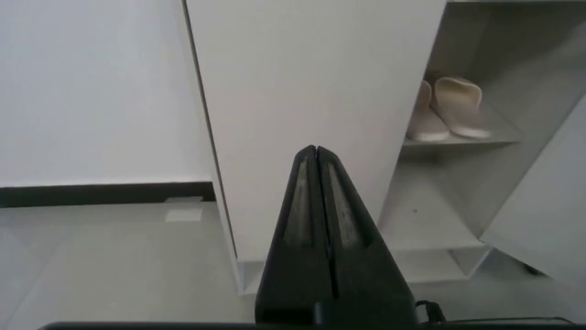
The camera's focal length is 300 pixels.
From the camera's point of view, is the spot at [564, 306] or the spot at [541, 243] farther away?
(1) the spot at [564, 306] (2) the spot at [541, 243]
1
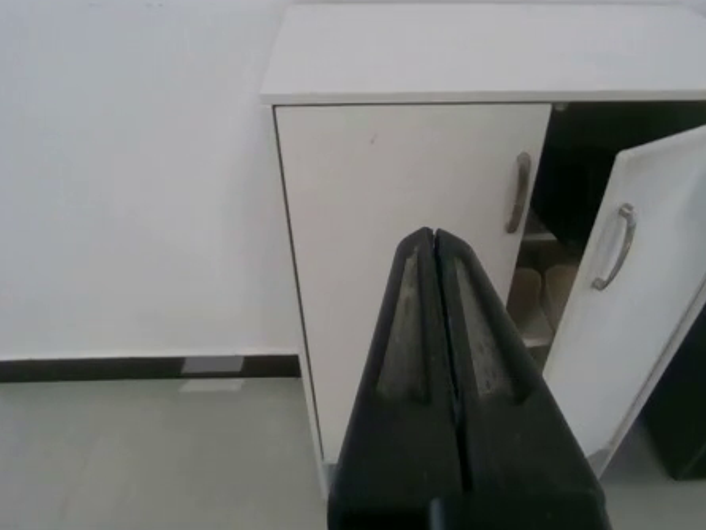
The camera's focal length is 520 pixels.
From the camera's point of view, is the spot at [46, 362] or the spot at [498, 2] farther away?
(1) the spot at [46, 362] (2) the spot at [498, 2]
1
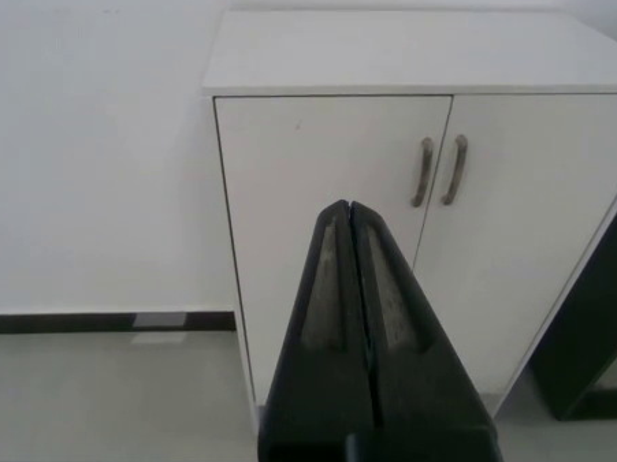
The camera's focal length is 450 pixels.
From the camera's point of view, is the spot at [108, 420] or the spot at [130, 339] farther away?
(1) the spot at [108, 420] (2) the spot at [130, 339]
2
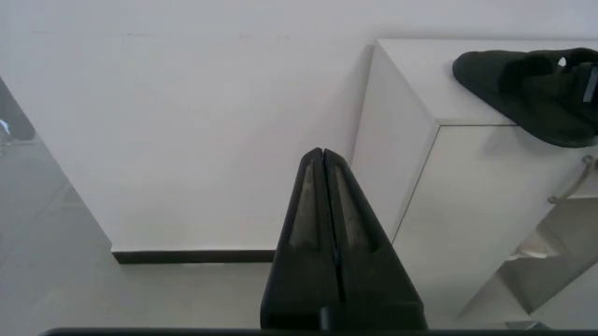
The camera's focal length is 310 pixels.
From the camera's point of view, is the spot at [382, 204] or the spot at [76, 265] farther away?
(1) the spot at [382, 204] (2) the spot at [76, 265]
2
